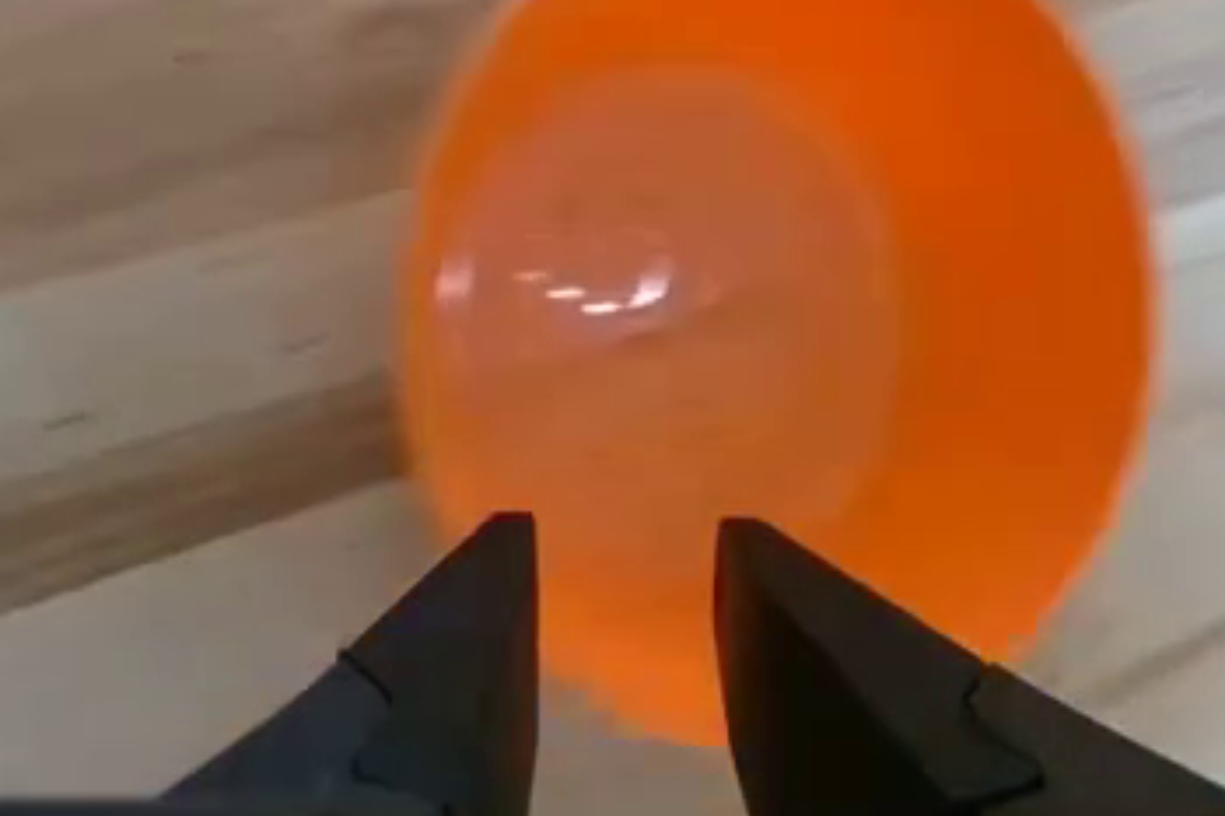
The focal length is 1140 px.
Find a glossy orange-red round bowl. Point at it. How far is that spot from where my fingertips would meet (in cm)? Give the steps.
Where the fingertips would meet: pixel (644, 576), depth ≈ 11.0 cm
Glossy orange-red round bowl: pixel (775, 295), depth ≈ 20.3 cm
Ahead = object depth − fingertip depth = 20.3 − 11.0 = 9.3 cm
Right of the fingertips ≈ 3.2 cm
Down from the fingertips ≈ -3.4 cm
Distance = √(ahead² + right² + down²) = √(9.3² + 3.2² + (-3.4)²) = 10.4 cm
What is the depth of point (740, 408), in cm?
20.2
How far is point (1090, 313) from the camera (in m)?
0.180
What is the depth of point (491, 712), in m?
0.068
